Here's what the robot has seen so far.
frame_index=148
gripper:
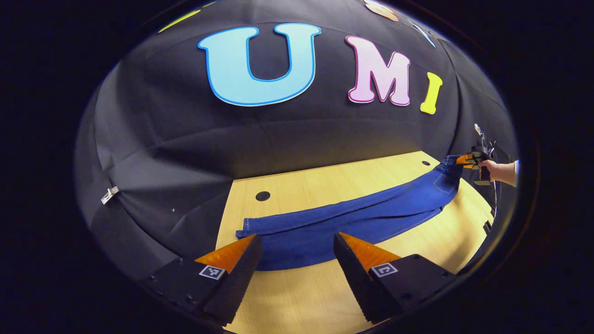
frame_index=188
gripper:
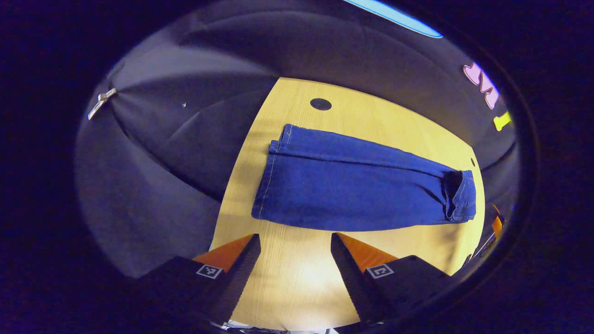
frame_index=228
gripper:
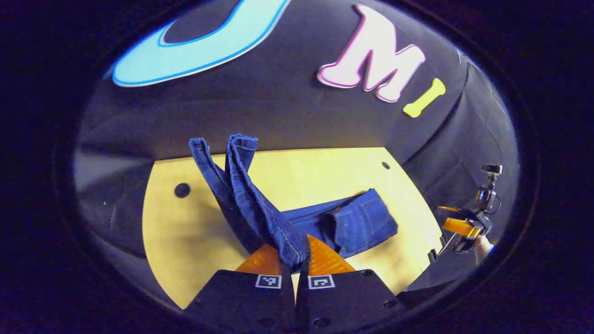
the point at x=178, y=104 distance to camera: 19.1 centimetres
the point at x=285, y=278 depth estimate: 6.4 centimetres
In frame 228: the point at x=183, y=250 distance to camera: 23.0 centimetres
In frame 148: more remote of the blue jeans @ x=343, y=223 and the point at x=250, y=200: the point at x=250, y=200
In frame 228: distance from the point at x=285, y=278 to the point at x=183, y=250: 35.8 centimetres
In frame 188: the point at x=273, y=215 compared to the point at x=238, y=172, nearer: the point at x=273, y=215
